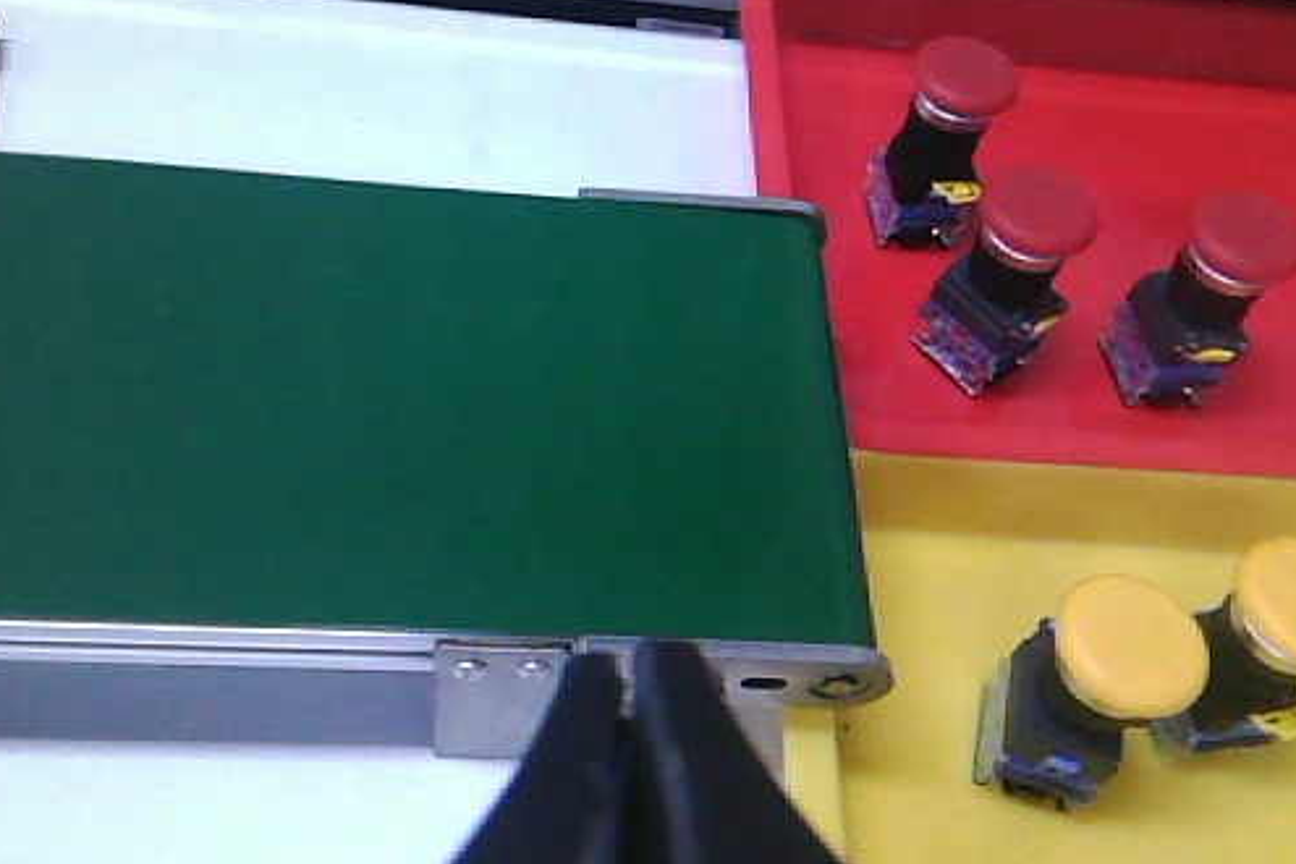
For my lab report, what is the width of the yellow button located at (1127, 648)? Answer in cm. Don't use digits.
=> Four centimetres.
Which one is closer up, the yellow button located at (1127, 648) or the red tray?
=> The yellow button.
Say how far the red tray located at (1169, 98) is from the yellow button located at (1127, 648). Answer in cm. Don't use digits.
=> Thirty-four centimetres.
